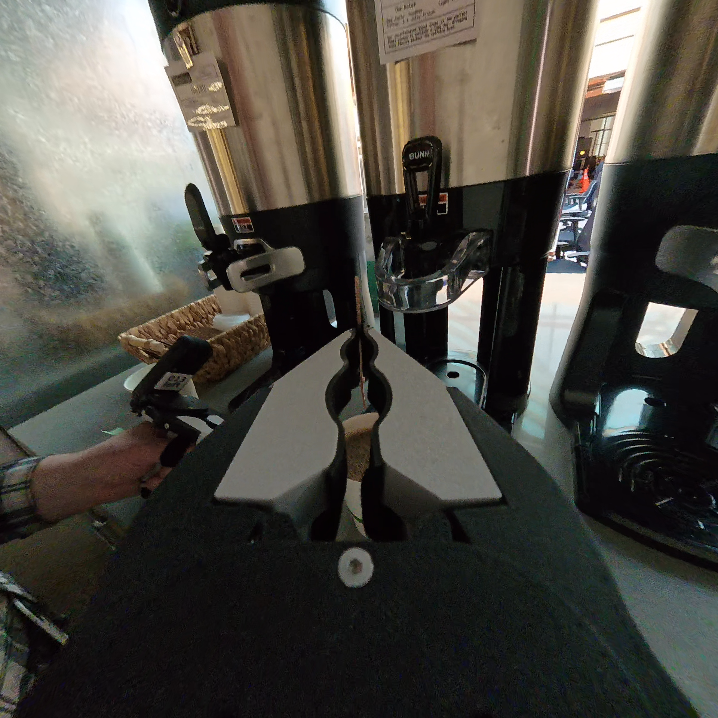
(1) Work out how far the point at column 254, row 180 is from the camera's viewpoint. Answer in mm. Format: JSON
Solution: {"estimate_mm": 378}
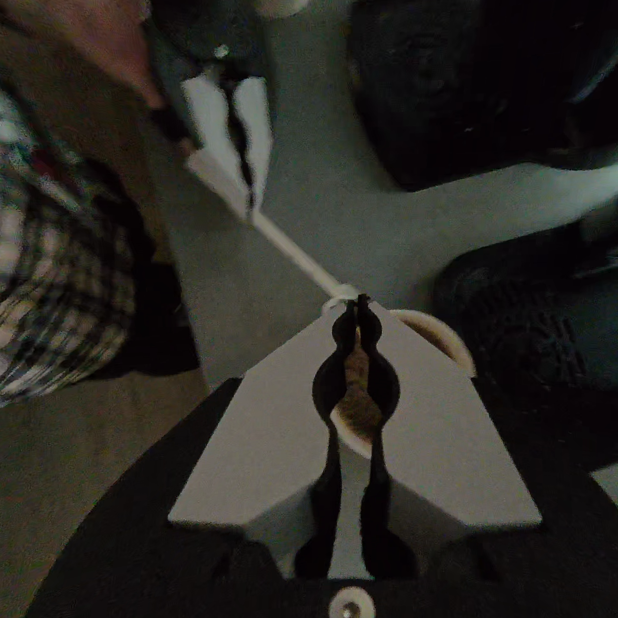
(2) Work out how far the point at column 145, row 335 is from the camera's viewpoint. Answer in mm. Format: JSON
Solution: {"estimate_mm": 600}
